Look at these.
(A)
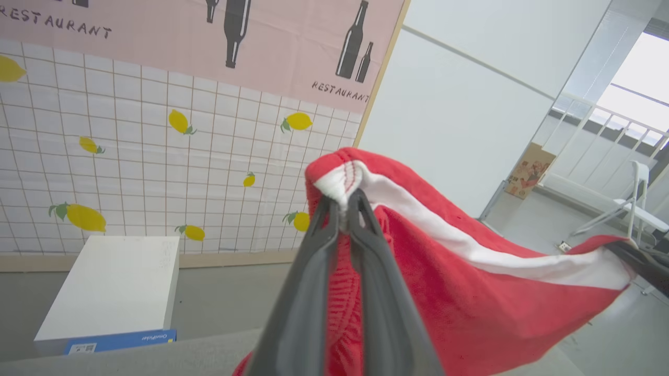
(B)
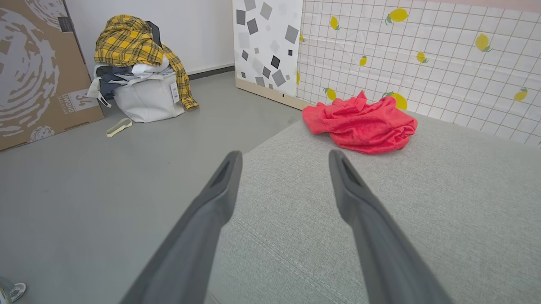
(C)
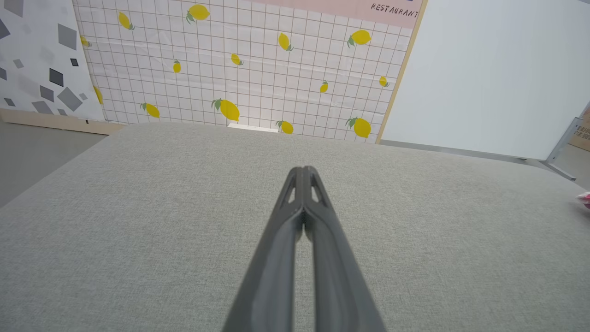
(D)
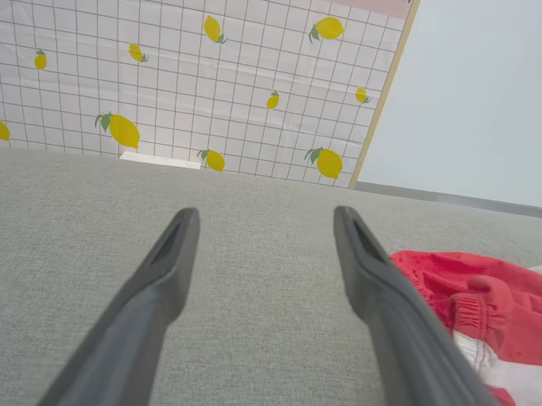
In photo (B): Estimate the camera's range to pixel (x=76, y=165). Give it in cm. Approximately 91.4 cm.
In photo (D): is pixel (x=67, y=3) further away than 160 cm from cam no
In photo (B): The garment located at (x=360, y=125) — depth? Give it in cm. Approximately 36.3 cm.
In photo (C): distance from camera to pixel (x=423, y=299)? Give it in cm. Around 21.3 cm.
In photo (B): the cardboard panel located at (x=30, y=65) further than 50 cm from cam yes
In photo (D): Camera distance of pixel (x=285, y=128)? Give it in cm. 93.6 cm.
